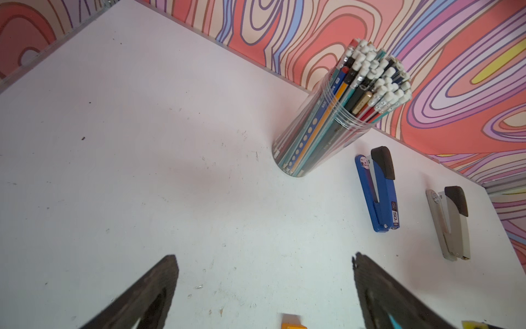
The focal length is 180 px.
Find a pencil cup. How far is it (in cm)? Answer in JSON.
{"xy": [326, 128], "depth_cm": 22.3}
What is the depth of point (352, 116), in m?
0.196
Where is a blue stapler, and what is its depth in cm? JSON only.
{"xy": [375, 168], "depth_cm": 35.9}
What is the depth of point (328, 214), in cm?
31.3
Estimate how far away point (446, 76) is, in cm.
39.7
